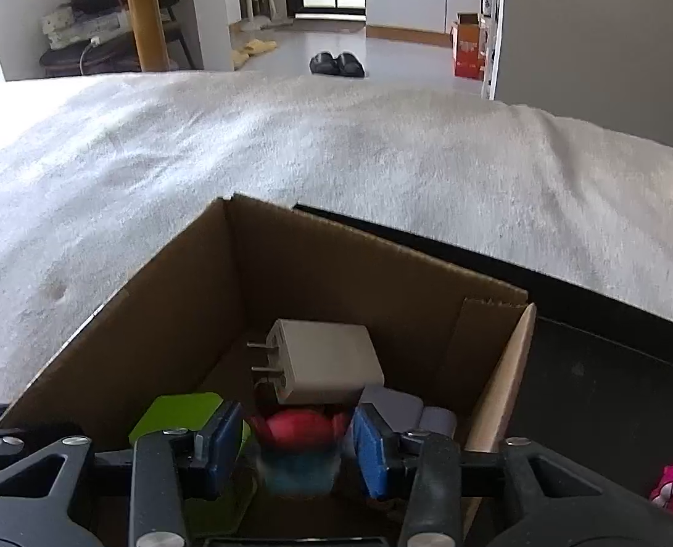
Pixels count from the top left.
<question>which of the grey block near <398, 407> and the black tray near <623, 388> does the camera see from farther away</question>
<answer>the black tray</answer>
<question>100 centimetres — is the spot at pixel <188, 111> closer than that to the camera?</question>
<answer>yes</answer>
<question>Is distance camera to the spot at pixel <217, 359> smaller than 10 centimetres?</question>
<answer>no</answer>
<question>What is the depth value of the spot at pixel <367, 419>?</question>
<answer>11.2 centimetres</answer>
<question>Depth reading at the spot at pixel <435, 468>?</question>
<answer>7.9 centimetres</answer>
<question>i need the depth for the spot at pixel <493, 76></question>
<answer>142.0 centimetres</answer>
